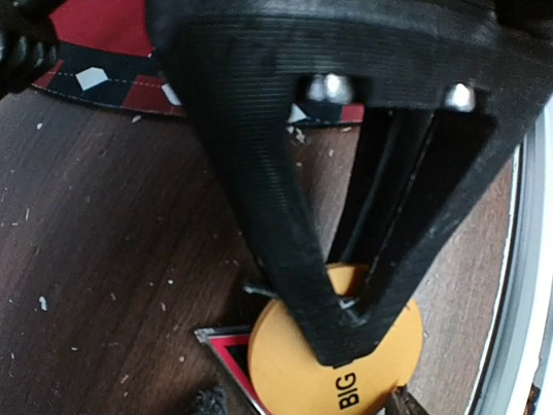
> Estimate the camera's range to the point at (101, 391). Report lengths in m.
0.091 metres or so.
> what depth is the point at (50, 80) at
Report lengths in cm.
It's 12.5 centimetres away.
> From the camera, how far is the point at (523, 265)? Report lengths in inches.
Roughly 4.7 inches from the viewpoint.
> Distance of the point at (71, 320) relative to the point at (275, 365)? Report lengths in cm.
About 7.1 centimetres.
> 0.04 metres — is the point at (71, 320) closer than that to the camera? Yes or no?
no
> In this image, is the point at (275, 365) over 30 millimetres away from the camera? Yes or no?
yes
